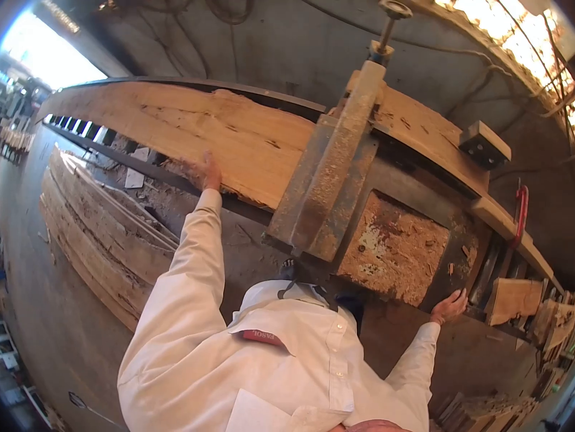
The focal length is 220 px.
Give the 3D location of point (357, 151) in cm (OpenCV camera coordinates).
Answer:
(19.0, -17.7, 56.1)

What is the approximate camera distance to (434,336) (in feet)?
1.483

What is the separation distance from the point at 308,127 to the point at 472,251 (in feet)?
2.278

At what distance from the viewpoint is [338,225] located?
55.1cm

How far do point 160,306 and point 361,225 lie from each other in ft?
1.753

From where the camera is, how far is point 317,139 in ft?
1.914

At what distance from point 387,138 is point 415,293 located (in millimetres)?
482

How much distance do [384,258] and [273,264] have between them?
1.032m

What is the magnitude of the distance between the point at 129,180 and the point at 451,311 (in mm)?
2530

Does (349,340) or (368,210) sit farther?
(368,210)

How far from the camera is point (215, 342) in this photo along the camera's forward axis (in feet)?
0.740

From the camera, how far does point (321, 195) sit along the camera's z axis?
390 mm

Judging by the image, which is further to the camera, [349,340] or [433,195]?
[433,195]

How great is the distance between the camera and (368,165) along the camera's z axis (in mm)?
564

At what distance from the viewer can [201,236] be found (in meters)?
0.438

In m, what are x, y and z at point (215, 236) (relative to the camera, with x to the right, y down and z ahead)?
(-0.161, 0.046, 0.476)

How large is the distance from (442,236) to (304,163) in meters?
0.494

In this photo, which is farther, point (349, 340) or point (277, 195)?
point (277, 195)

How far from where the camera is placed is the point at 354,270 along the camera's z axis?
1.971ft

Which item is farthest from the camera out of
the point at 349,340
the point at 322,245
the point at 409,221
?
the point at 409,221

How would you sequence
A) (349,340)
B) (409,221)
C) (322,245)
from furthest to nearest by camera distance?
(409,221) > (322,245) > (349,340)

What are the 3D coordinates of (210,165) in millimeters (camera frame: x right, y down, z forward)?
(-211, -139, 573)

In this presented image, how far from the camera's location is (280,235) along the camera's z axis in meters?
0.558
